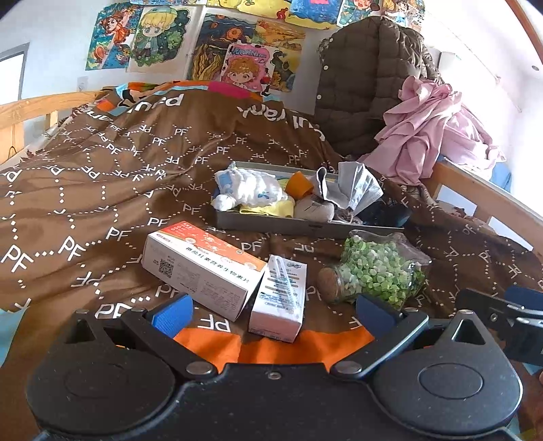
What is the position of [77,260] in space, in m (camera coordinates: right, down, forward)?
(-0.236, 0.031, 0.235)

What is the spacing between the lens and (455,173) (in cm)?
55.3

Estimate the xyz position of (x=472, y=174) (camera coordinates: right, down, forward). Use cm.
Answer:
(53.4, -16.2, 51.6)

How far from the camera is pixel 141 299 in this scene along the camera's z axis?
0.730ft

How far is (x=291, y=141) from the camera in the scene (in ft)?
2.38

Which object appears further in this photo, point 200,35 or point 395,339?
point 200,35

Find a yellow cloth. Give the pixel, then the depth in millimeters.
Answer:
(271, 208), 436 millimeters

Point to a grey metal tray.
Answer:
(271, 226)

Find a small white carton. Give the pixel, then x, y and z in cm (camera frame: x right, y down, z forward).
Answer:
(279, 299), at (0.5, 7.1, 27.4)

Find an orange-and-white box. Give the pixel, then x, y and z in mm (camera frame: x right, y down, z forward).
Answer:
[203, 269], at (-73, 36, 252)

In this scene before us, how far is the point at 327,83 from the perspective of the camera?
0.91 metres

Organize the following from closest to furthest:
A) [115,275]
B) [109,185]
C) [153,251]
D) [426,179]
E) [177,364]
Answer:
1. [177,364]
2. [115,275]
3. [153,251]
4. [109,185]
5. [426,179]

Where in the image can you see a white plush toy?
(251, 188)

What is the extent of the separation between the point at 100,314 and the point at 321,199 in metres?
0.39

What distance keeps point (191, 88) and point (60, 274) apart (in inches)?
29.86

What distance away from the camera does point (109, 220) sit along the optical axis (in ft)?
0.98

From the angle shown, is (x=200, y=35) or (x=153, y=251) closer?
(x=153, y=251)

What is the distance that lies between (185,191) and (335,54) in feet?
2.87

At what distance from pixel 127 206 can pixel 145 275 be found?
0.14 metres

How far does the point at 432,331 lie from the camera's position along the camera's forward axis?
0.08m

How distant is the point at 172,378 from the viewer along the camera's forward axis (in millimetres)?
53

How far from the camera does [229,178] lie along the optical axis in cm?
42.9

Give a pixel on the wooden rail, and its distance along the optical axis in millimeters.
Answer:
[475,200], 495 millimeters
